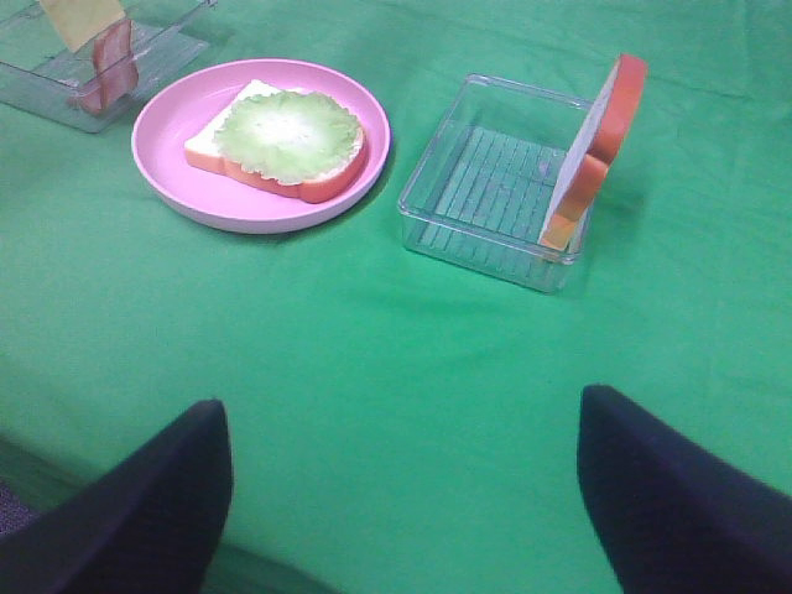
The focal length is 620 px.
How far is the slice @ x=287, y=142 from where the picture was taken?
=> 19.6 in.
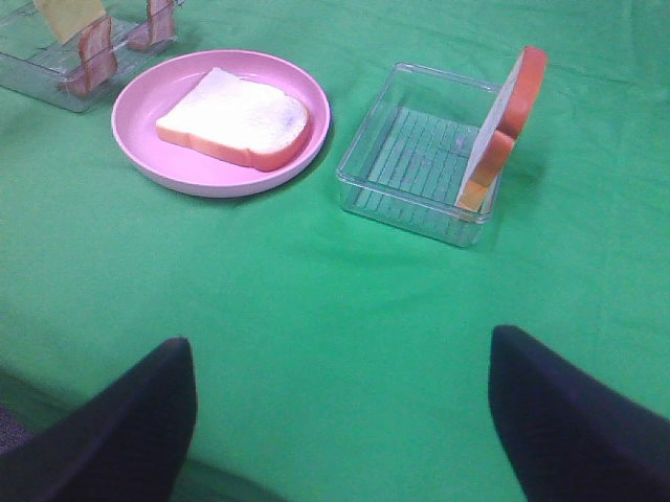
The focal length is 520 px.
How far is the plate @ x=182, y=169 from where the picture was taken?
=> 19.2 in.
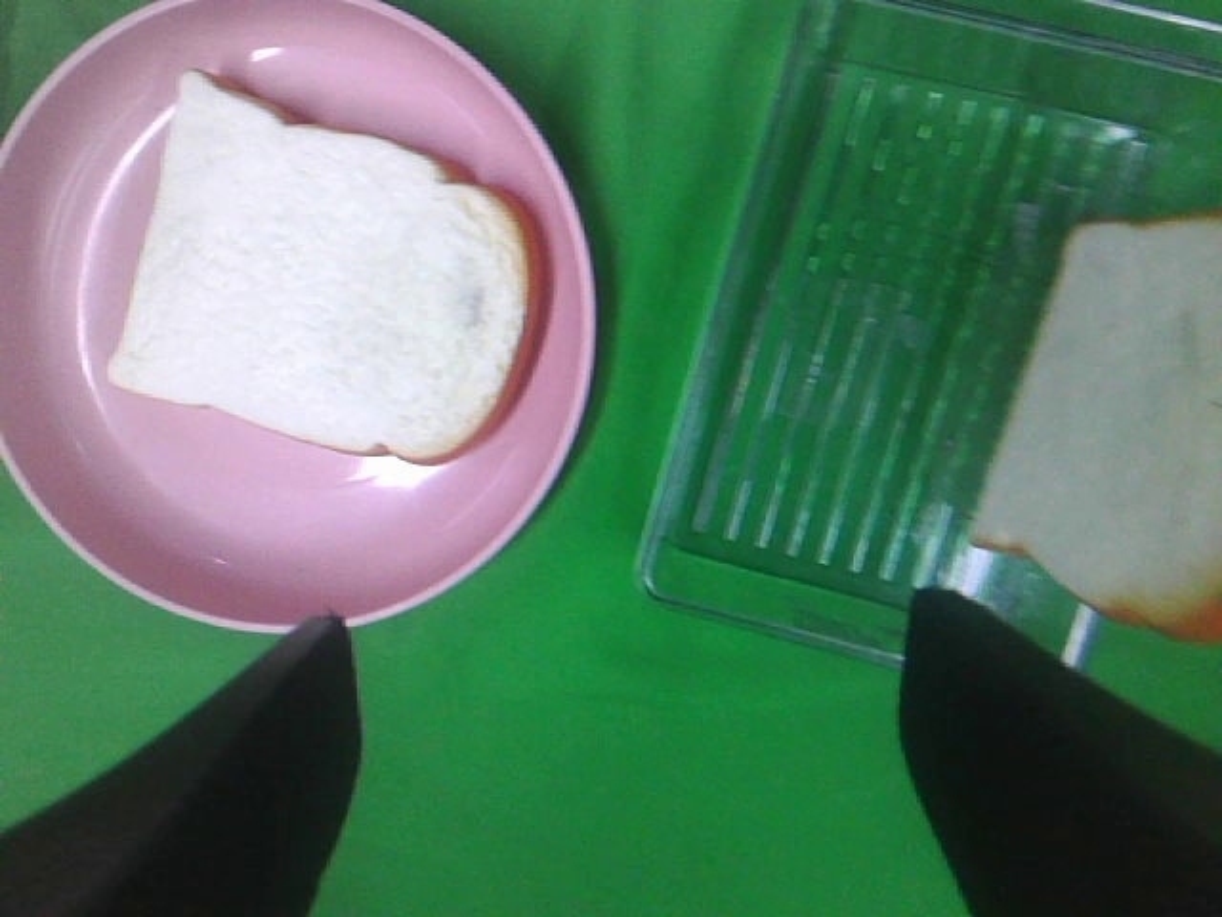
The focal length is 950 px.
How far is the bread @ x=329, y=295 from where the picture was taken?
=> 12.4 in.
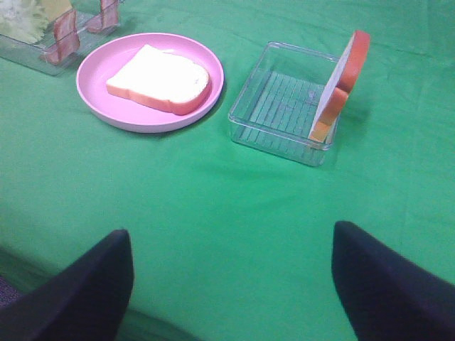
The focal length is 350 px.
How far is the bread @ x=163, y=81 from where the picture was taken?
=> 19.8 in.
